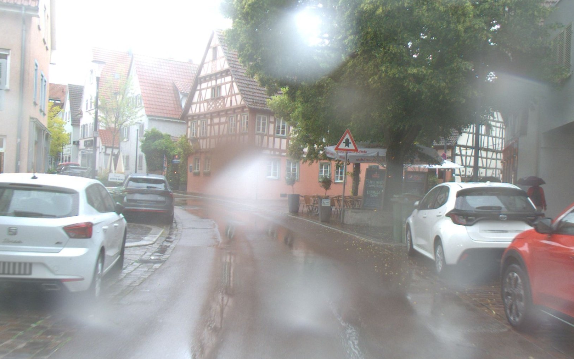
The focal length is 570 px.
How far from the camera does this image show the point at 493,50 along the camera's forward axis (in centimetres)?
1409

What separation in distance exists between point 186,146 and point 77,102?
129 ft

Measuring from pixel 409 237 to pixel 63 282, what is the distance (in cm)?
759

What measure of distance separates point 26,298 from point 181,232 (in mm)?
9089

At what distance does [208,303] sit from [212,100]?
3333 cm

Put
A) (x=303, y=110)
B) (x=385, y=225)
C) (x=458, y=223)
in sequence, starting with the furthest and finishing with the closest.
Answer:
(x=303, y=110) → (x=385, y=225) → (x=458, y=223)

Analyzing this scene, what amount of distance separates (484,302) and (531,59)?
759cm

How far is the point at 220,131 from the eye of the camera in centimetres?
3866

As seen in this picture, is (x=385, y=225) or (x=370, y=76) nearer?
(x=370, y=76)

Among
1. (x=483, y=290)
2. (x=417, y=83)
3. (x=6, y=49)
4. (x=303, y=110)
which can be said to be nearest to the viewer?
(x=483, y=290)

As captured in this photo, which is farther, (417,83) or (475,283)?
(417,83)

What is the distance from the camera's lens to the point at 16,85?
1950 centimetres

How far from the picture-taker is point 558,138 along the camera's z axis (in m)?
18.4

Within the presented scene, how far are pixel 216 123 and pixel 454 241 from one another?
31.7m

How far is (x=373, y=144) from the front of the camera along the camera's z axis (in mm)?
21063

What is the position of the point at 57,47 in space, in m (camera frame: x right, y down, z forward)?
(-11.09, -6.09, 27.99)

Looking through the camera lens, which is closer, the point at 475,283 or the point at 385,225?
the point at 475,283

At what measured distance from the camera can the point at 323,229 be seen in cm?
1696

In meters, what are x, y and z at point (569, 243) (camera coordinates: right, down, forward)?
(2.52, 0.54, 5.02)

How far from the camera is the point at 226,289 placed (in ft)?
25.8

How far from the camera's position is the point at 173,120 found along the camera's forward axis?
49.9m

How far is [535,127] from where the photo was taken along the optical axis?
19379 mm

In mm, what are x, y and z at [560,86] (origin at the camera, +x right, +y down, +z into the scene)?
(6967, -2258, 14405)
